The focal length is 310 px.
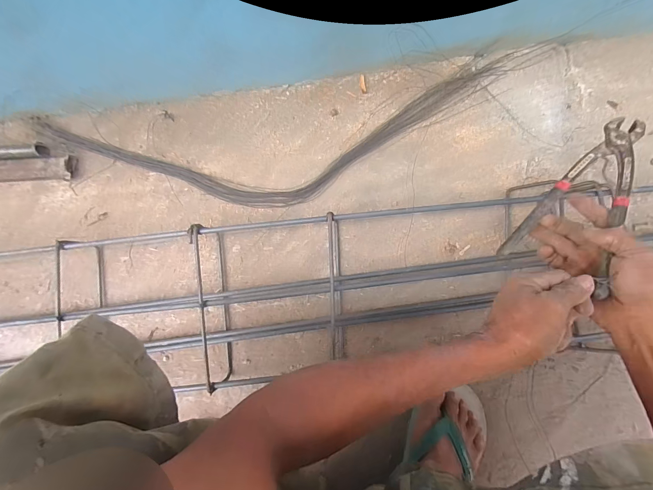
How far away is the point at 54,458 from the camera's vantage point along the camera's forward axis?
0.178m

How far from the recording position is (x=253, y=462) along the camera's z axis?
0.701 ft

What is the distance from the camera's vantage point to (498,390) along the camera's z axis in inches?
19.22

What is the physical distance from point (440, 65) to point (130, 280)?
65.6 centimetres

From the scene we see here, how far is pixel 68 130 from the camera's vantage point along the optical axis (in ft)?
1.835

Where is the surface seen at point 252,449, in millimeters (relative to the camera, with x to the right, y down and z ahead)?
(-53, 147, 223)

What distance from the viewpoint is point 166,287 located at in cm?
54.3

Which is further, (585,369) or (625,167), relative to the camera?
(585,369)

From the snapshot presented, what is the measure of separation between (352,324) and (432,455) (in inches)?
8.20

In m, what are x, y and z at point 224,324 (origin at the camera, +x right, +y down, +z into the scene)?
(-0.174, 0.136, 0.529)

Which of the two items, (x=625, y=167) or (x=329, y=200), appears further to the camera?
(x=329, y=200)

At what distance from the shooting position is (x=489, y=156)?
0.524 m

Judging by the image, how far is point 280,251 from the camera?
1.755ft

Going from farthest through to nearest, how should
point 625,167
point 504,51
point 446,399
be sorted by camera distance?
point 504,51 → point 446,399 → point 625,167

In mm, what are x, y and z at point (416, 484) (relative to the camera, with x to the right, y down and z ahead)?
(71, 189, 245)

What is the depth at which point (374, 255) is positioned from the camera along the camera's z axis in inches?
20.74

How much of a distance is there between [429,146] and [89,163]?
605mm

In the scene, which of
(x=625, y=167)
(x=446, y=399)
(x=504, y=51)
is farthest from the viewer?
(x=504, y=51)

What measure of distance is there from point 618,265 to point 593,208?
0.264 ft

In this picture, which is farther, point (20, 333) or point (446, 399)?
point (20, 333)

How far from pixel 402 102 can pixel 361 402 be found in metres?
0.475

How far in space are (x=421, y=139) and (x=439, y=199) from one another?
10.8cm

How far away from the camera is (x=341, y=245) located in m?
0.528
